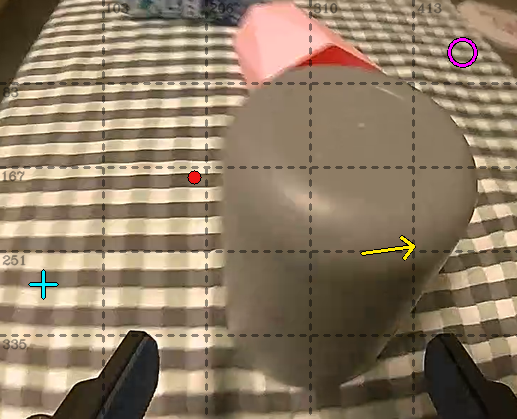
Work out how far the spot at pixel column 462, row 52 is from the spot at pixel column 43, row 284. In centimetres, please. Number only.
35.1
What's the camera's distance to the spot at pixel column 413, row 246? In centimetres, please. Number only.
9.4
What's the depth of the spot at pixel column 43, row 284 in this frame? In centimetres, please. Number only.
18.4
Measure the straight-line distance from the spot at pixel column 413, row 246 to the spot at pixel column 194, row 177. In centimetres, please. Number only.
15.2
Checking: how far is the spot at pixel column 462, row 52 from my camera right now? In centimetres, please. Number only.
33.0
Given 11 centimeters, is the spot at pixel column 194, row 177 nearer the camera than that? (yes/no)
No
